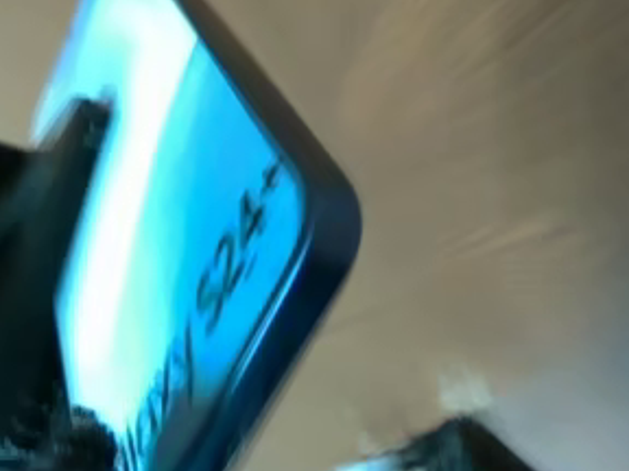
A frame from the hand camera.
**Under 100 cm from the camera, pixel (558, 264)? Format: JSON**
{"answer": true}

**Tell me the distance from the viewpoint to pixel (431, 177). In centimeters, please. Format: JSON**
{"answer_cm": 57.0}

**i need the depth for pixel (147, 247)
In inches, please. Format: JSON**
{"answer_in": 4.7}

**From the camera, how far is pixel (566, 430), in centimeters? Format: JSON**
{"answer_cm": 55.2}

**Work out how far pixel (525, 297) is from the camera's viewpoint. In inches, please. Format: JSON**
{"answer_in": 19.6}

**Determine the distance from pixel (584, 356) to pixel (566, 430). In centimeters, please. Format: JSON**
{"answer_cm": 13.4}

